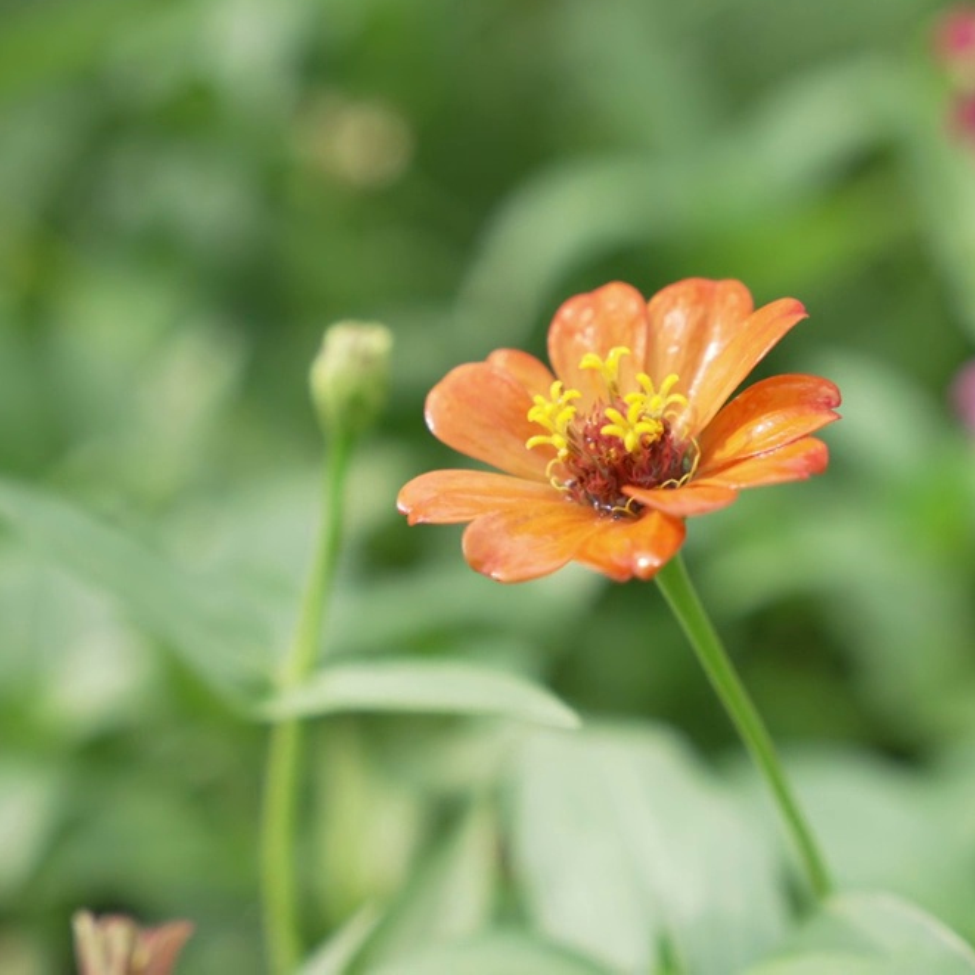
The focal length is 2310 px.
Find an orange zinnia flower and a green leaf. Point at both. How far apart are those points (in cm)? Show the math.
Orange zinnia flower: at (618, 429), depth ≈ 26.7 cm
Green leaf: at (126, 578), depth ≈ 28.8 cm
Offset across the image ≈ 6.4 cm
Depth offset = 28.8 − 26.7 = 2.1 cm
Total distance = √(offset across the image² + depth offset²) = √(6.4² + 2.1²) = 6.7 cm
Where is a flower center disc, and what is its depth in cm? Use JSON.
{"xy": [612, 437], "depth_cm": 26.7}
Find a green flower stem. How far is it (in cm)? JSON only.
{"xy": [744, 717], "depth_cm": 26.0}
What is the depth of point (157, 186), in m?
0.548
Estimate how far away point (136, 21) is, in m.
0.551
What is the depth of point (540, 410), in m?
0.268
